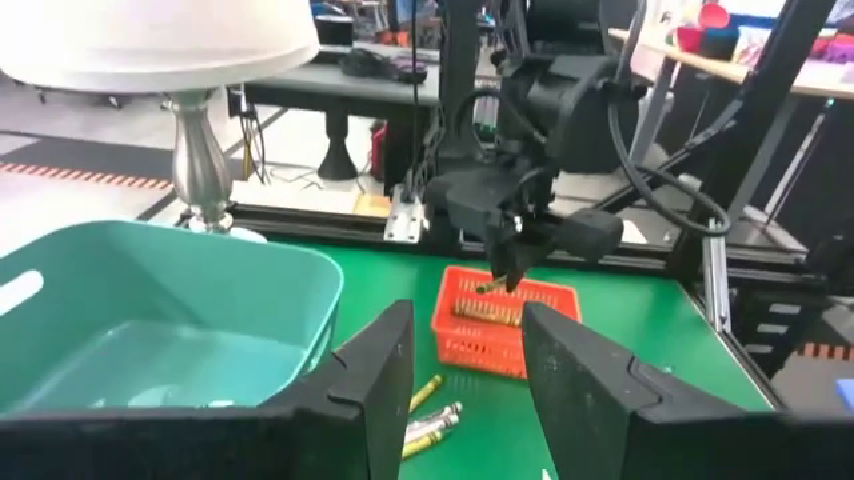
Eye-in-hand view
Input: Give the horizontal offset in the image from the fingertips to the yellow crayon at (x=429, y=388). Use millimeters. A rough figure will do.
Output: 13 to the left
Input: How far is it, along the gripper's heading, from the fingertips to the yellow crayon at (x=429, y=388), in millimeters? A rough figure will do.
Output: 250
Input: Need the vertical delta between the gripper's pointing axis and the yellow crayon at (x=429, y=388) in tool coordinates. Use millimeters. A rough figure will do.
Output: 220 down
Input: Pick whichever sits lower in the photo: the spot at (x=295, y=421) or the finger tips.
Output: the spot at (x=295, y=421)
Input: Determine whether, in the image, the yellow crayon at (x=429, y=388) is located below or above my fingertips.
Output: below
